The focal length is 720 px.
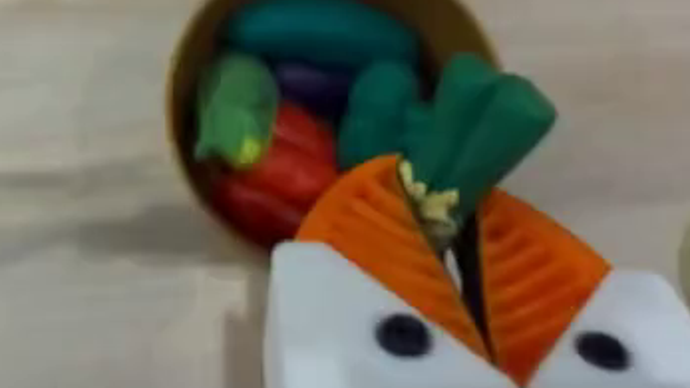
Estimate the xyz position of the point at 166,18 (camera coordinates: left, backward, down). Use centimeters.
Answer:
(9.9, -38.9, -9.7)

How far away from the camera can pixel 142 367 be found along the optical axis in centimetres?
35.8

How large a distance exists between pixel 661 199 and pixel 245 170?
233 mm

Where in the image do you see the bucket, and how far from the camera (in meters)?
(193,48), 0.297 meters

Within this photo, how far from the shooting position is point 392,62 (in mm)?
322

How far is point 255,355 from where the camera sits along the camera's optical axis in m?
0.37

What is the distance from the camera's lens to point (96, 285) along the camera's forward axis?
1.185 ft

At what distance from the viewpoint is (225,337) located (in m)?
0.37

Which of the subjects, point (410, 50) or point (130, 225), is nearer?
point (410, 50)

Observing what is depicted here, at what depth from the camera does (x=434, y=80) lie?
1.150 ft

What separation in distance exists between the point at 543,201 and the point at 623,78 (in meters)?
0.09

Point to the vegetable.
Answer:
[474,124]

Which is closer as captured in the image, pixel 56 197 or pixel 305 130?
pixel 305 130

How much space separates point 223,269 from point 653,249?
22.7 centimetres

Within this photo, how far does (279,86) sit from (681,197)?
0.23 meters

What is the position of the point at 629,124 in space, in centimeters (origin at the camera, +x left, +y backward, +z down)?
(-15.3, -42.0, -3.9)

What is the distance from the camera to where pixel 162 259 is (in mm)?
368

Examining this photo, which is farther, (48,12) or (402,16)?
(48,12)

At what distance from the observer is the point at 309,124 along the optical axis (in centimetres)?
33.5
